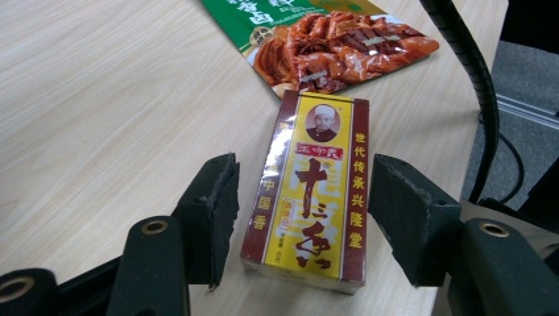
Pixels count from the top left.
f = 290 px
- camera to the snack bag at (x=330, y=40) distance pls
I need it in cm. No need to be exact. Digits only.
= 25
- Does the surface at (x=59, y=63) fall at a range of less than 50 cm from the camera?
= Yes.
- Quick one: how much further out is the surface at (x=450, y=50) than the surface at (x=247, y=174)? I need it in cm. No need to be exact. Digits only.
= 8
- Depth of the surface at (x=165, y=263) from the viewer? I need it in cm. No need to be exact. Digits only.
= 6
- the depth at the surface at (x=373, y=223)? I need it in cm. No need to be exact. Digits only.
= 17
